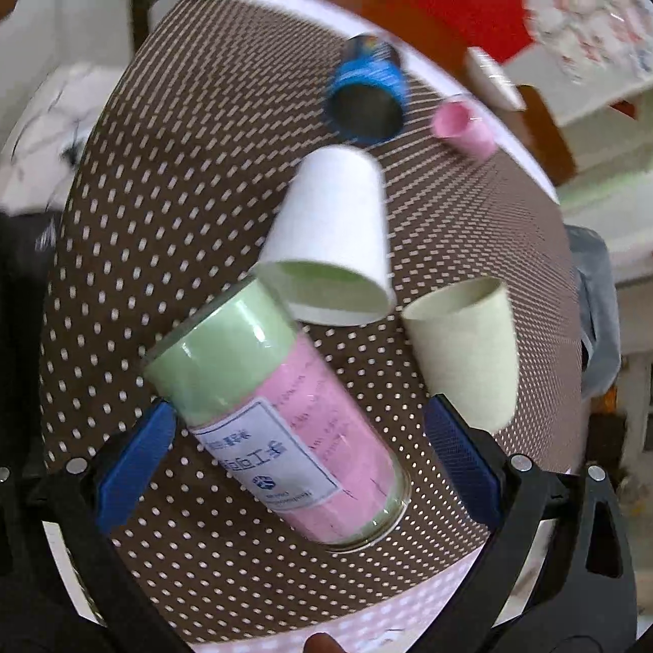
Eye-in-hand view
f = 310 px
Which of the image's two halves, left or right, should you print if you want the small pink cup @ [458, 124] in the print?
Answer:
Right.
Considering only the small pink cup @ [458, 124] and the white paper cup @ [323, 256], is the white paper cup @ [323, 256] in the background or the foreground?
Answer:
The foreground.
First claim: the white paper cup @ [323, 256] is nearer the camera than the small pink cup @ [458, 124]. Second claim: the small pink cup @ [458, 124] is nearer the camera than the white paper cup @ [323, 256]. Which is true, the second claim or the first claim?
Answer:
The first claim.
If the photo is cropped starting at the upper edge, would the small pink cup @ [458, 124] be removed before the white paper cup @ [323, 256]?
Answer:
Yes.
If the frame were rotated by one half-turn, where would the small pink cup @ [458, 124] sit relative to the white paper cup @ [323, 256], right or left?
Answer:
Left.
